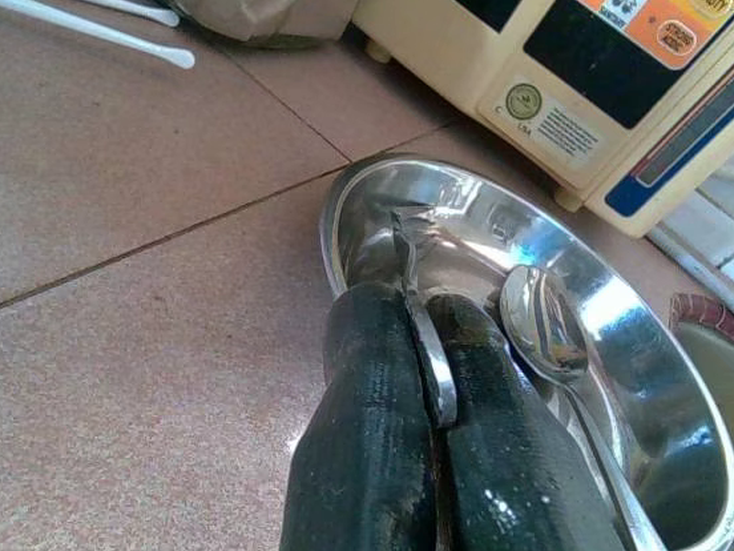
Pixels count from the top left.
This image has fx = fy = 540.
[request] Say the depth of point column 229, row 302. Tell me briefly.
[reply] Estimated at 160 millimeters.
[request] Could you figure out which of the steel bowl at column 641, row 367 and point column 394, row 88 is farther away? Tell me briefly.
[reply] point column 394, row 88
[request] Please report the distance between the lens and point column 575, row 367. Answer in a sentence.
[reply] It's roughly 213 millimeters from the lens.
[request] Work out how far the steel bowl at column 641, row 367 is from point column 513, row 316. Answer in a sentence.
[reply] My estimate is 65 millimeters.
